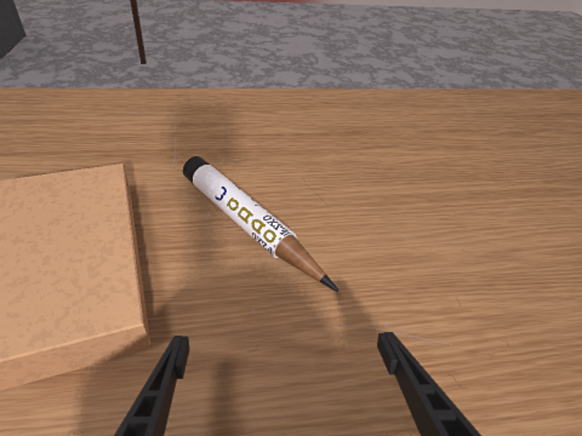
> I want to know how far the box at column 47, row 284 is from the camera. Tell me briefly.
Around 6 in.
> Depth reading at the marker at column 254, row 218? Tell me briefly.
Around 8 in.
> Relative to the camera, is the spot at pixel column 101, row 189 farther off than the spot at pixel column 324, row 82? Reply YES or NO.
NO
